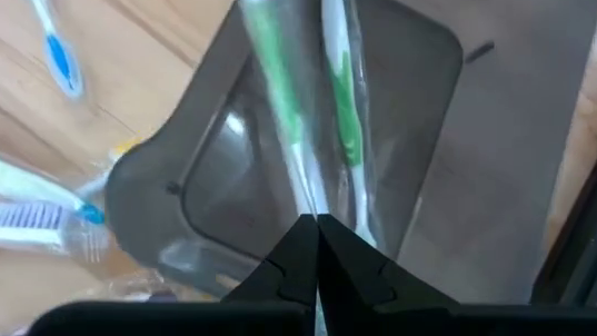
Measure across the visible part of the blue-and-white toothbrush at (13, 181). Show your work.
True size ≈ 1.4 cm
Endpoints: (8, 197), (19, 168)
Size in pixels = √((19 - 8)² + (197 - 168)²) = 31 px
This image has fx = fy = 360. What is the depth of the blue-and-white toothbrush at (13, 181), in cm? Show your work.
Depth = focal length · true size / size in pixels = 360 · 1.4 / 31 = 16.3 cm
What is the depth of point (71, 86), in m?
0.17
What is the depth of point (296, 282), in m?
0.07
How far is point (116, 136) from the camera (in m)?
0.18
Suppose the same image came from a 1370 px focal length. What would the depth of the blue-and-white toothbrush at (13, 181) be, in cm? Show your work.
Depth = focal length · true size / size in pixels = 1370 · 1.4 / 31 = 61.9 cm
